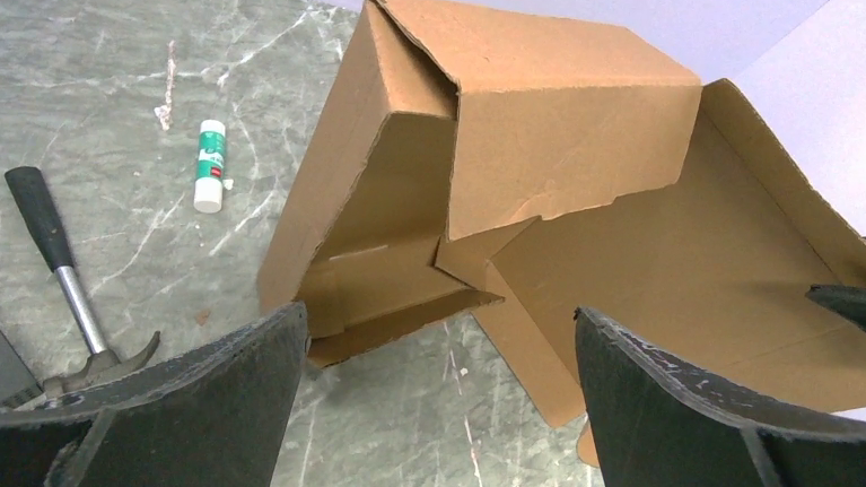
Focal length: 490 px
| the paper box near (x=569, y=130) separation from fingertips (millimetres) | 102 |
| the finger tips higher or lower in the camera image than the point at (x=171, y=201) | lower |
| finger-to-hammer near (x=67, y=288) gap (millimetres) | 293 |
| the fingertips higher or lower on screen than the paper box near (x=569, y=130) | lower |
